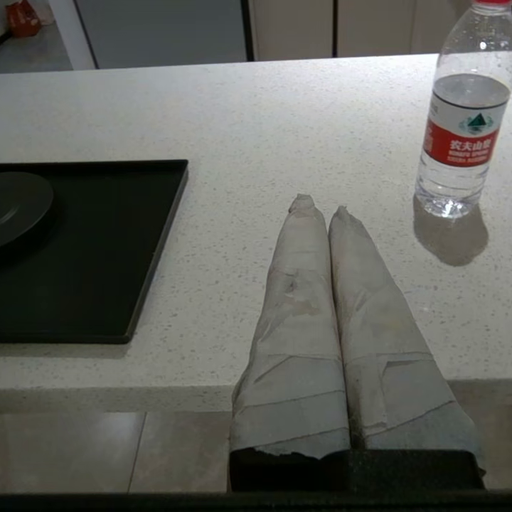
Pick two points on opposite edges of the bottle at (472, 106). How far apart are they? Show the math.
Real span ~ 5.7 cm
Opposite edges: (431, 99), (503, 113)
Span in pixels = sqrt((503 - 431)**2 + (113 - 99)**2) = 73 px
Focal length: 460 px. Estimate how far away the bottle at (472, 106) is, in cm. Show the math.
Distance = focal length * real span / span in pixels = 460 * 5.7 / 73 = 35.9 cm
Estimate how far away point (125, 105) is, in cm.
63.1
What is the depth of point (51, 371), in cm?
34.1
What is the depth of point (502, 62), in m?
0.34
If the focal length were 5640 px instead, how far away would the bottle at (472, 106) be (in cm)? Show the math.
Distance = focal length * real span / span in pixels = 5640 * 5.7 / 73 = 440.4 cm
